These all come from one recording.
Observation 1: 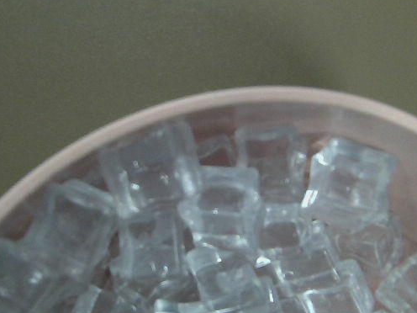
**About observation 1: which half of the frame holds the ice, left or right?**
right

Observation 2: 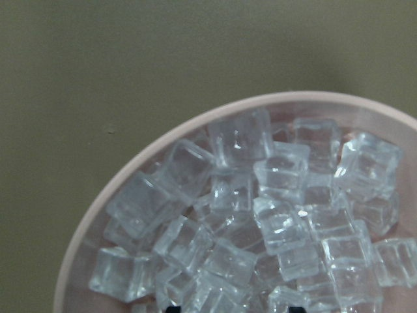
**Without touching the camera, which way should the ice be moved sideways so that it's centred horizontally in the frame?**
right

